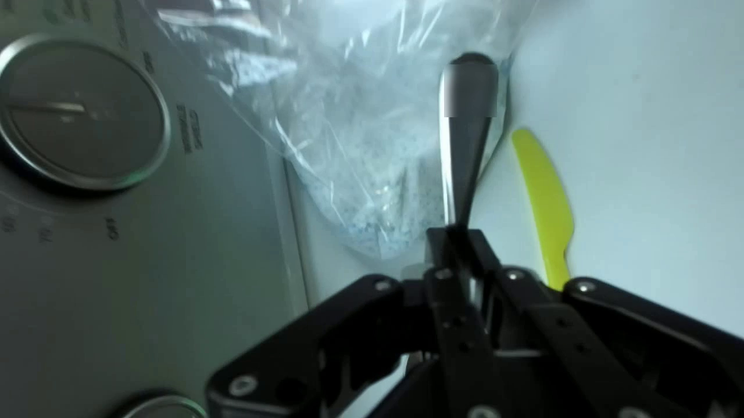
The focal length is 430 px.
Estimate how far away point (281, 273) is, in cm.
27.9
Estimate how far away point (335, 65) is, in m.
0.253
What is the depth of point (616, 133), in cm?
26.3
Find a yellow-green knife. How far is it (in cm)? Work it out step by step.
Position in the image: (546, 197)
Opposite edges: (531, 211), (568, 202)
Span in pixels = sqrt((568 - 531)**2 + (211 - 202)**2) = 38 px
Physical span ~ 2.3 cm
Depth = focal length * physical span / span in pixels = 430 * 2.3 / 38 = 26.0 cm
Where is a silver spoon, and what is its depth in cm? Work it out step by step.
Position in the image: (469, 140)
Opposite edges: (451, 225), (473, 53)
Span in pixels = sqrt((473 - 451)**2 + (225 - 53)**2) = 173 px
Physical span ~ 6.8 cm
Depth = focal length * physical span / span in pixels = 430 * 6.8 / 173 = 16.9 cm
